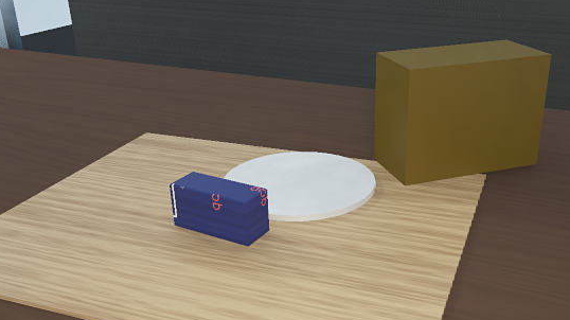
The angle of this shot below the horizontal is 22 deg.
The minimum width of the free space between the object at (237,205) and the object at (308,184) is 1.1 centimeters.
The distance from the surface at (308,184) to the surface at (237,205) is 8.1 centimeters.
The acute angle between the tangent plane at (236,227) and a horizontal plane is 90 deg.
